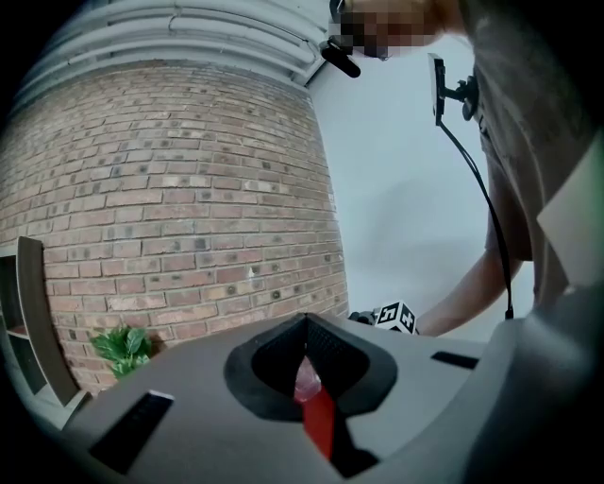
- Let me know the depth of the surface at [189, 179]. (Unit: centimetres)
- 43.1 cm
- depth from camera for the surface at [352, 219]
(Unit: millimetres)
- 773 mm
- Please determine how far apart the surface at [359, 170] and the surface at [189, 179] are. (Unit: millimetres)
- 815 mm
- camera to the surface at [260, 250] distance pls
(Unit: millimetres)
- 562 mm
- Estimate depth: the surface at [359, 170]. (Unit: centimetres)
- 71.2 cm
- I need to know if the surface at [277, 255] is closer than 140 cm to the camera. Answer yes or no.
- yes
